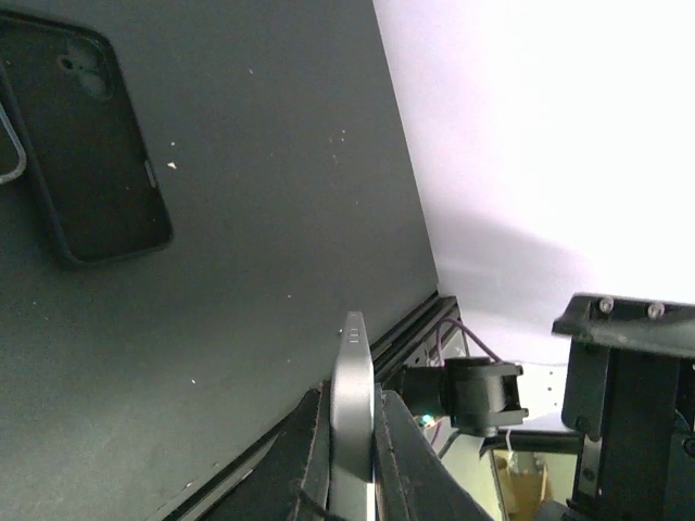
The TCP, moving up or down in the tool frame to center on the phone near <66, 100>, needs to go 50 mm up.
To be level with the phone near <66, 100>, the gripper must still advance 203 mm.
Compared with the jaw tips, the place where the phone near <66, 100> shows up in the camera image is higher.
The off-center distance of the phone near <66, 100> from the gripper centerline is 177 mm left.
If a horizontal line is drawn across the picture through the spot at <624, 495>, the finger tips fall above it.
